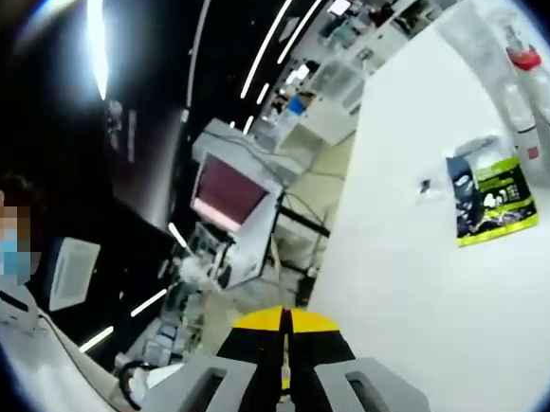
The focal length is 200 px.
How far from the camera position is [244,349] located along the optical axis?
0.200ft

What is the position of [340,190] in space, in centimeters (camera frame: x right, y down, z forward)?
(70.8, -16.8, 208.5)

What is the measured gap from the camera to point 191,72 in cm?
235.0

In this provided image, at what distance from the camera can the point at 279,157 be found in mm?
3450

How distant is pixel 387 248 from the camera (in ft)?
0.905

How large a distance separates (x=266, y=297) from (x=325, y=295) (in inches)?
55.88

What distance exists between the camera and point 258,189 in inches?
22.67

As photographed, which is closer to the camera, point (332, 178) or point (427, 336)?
point (427, 336)

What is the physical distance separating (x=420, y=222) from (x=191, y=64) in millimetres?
3240

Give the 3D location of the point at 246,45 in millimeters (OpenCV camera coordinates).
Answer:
(-640, -3333, 3156)

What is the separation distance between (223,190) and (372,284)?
1.670 feet

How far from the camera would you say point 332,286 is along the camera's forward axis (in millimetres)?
354

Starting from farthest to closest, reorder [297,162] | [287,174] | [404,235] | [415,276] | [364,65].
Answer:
[287,174] → [297,162] → [364,65] → [404,235] → [415,276]

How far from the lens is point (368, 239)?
1.085ft

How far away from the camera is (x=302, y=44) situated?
393.4 centimetres

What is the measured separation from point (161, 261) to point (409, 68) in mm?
5211

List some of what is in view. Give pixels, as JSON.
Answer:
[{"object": "white bottles", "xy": [523, 115]}, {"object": "green-and-black sachet", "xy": [495, 202]}, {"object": "person", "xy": [15, 263]}]

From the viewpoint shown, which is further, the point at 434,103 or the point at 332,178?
the point at 332,178
